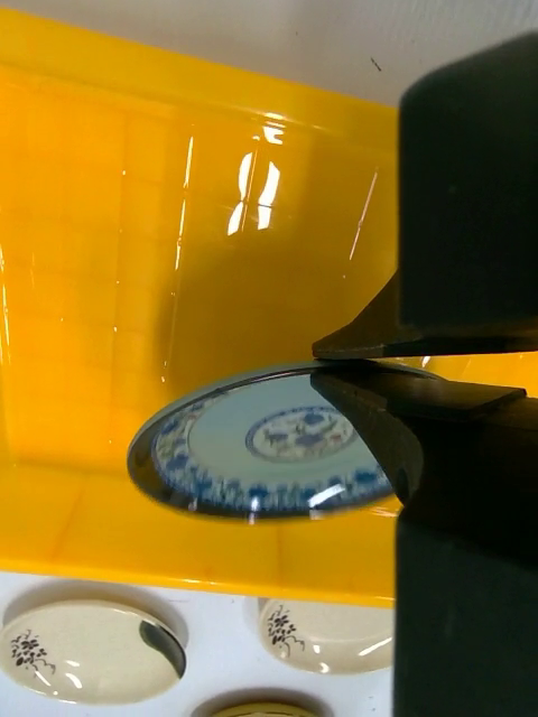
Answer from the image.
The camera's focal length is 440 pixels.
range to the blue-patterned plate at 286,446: 7.9 in.
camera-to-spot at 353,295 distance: 8.8 in.
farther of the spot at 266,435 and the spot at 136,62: The spot at 266,435.
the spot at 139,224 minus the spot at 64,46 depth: 3.1 in.
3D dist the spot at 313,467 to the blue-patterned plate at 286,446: 0.8 in.
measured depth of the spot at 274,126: 7.3 in.
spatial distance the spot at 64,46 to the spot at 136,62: 0.8 in.
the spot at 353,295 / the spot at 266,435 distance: 3.3 in.
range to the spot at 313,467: 8.3 in.
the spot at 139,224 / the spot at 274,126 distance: 2.9 in.
